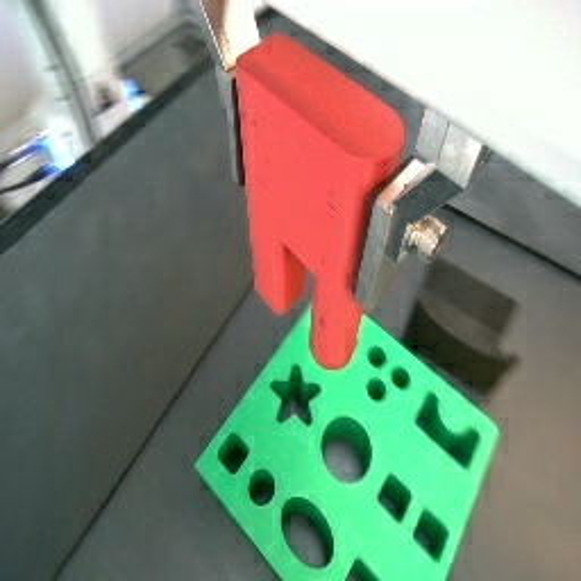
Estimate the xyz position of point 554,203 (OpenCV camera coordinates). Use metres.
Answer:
(0.412, -0.102, 0.534)

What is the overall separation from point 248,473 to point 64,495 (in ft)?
0.622

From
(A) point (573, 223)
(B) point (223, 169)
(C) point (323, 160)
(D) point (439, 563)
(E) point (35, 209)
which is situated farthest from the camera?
(A) point (573, 223)

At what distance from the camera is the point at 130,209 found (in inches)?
16.19

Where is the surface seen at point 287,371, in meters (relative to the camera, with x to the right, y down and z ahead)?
(0.004, 0.067, 0.407)

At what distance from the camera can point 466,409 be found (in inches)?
15.21

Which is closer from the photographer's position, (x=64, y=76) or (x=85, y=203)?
(x=85, y=203)

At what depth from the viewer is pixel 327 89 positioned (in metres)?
0.123

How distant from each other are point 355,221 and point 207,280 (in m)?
0.370

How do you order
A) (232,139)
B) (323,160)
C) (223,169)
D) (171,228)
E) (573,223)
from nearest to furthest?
1. (323,160)
2. (232,139)
3. (171,228)
4. (223,169)
5. (573,223)

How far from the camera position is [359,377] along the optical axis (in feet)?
1.324

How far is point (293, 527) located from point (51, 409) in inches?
10.46

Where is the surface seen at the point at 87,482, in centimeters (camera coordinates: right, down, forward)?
(-20.8, 15.1, 37.3)

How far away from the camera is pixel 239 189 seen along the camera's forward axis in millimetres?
508

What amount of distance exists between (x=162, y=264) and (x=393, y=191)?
1.223ft

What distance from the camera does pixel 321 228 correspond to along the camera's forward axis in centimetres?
13.6

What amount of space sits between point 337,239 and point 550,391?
18.31 inches

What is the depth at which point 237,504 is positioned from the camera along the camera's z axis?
34.2 cm

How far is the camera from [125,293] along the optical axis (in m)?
0.405

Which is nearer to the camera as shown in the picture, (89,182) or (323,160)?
(323,160)

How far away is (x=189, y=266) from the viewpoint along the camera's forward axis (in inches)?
17.94

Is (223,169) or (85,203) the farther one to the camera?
(223,169)

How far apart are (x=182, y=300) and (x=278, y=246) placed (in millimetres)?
306
